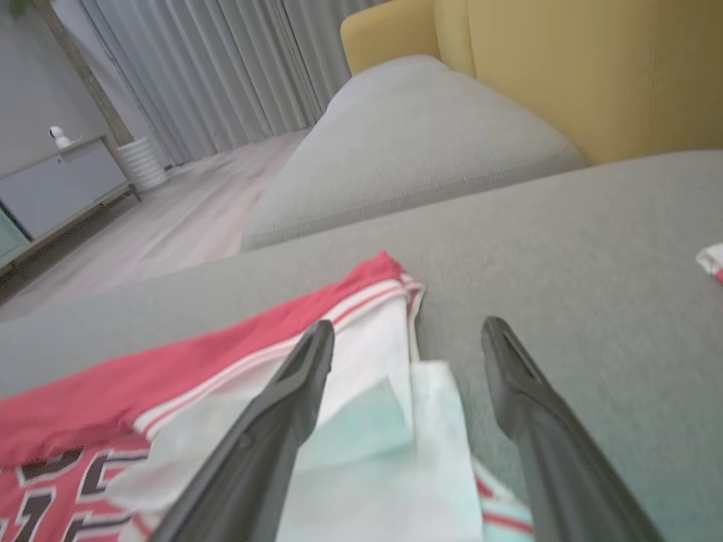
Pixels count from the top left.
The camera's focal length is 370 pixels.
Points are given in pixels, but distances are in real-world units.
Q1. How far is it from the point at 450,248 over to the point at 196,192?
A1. 263.1 cm

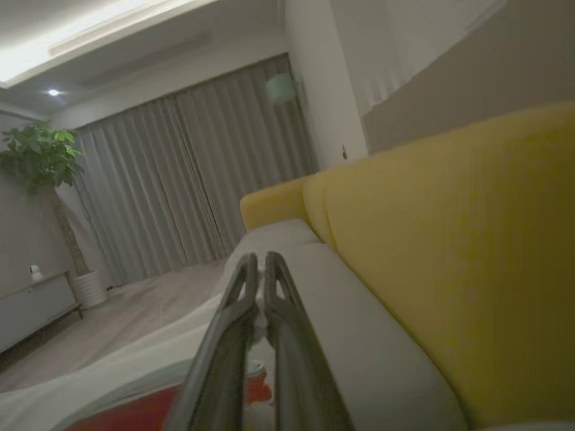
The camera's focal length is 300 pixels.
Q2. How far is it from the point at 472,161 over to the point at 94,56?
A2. 342.0 cm

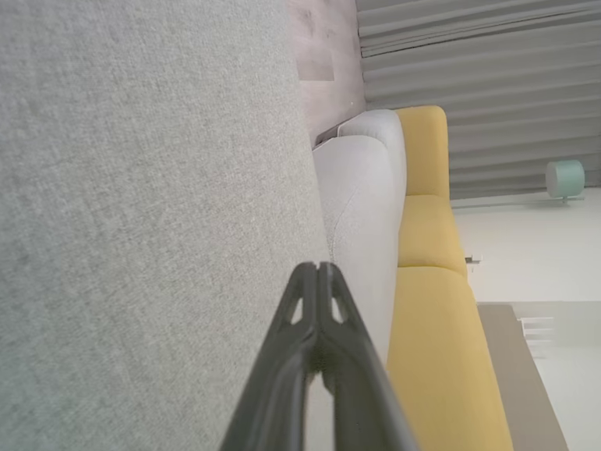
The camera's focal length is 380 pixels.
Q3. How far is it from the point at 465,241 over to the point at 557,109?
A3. 154.3 cm

